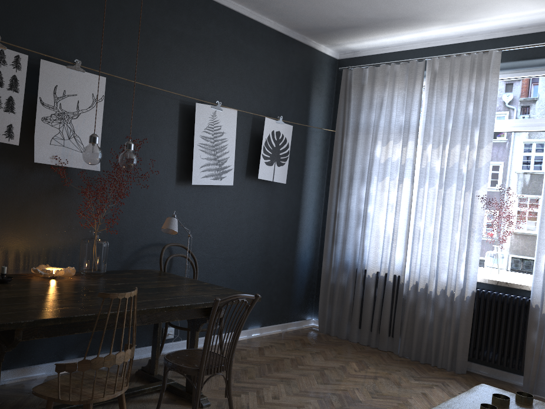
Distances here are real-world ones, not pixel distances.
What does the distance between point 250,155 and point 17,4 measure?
2.26 metres

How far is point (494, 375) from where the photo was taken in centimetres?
446

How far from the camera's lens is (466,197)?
4507 mm

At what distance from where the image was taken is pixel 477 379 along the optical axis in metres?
4.36

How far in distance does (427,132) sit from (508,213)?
100 cm

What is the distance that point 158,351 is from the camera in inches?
141

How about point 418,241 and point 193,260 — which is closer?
point 193,260

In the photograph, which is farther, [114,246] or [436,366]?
[436,366]

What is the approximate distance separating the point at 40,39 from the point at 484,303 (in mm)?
3960

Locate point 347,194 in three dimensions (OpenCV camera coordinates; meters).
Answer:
(0.77, -0.10, 5.35)

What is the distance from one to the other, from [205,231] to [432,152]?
216 centimetres

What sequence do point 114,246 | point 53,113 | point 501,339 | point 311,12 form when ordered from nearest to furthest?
point 53,113 < point 114,246 < point 501,339 < point 311,12

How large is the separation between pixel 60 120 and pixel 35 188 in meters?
0.47

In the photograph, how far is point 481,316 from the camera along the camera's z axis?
4.43 m

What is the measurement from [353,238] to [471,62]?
195 centimetres

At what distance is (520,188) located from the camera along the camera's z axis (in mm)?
4640

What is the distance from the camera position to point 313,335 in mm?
5332

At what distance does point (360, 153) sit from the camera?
208 inches

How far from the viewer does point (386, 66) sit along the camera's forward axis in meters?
5.16

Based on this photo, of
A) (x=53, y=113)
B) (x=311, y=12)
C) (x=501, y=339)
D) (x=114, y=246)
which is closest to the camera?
(x=53, y=113)

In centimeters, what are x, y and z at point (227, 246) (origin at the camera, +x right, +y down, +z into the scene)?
(-41, 38, 472)

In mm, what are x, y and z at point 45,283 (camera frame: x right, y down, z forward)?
(-1307, 456, 2986)

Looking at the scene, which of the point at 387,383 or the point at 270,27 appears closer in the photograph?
the point at 387,383
